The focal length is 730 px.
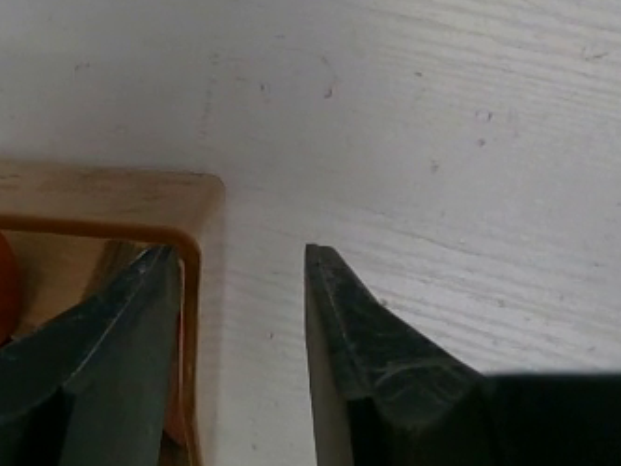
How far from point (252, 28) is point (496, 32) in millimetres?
65

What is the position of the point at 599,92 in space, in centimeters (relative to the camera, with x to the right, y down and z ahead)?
(7.6, -3.7, 19.6)

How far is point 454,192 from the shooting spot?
20.5cm

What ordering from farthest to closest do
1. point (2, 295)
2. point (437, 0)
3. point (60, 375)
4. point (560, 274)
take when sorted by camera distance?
point (560, 274), point (437, 0), point (2, 295), point (60, 375)

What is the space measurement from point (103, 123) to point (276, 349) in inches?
3.28

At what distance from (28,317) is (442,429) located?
0.470 ft

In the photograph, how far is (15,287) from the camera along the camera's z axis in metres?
0.16

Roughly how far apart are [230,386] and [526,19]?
0.14 meters

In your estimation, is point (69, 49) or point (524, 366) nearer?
point (69, 49)

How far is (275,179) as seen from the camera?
0.21 m

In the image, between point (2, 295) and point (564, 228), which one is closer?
point (2, 295)

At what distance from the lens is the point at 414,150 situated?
0.663ft

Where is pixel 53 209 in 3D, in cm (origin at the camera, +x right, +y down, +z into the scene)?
(-5.9, -0.5, 16.5)

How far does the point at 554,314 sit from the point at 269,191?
0.290ft

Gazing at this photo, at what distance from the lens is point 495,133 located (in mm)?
200

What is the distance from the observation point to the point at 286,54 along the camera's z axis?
19.5cm

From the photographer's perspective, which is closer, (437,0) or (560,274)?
(437,0)

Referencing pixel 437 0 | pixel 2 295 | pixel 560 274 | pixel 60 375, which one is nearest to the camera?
pixel 60 375

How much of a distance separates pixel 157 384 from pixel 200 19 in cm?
11.4

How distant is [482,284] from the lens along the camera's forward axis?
213 mm

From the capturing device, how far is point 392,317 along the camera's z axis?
0.339ft

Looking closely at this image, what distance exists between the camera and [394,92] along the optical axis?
0.647 feet

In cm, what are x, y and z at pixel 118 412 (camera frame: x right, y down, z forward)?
(-2.2, 2.1, 8.5)
